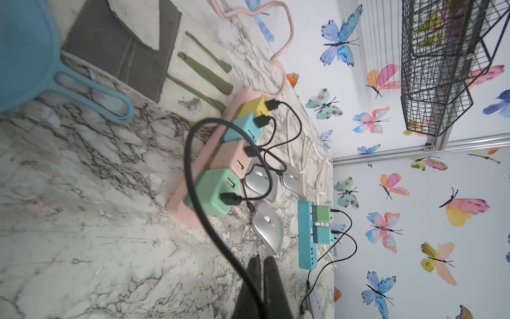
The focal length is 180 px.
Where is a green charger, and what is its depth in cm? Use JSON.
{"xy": [215, 182], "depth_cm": 17.3}
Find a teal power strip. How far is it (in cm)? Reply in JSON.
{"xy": [307, 246], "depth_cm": 45.4}
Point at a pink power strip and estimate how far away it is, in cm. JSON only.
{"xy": [178, 209], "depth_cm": 18.1}
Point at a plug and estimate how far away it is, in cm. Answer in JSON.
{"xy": [231, 198], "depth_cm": 16.3}
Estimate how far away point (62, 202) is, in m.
0.134
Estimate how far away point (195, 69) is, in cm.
23.9
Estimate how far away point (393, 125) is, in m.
0.683
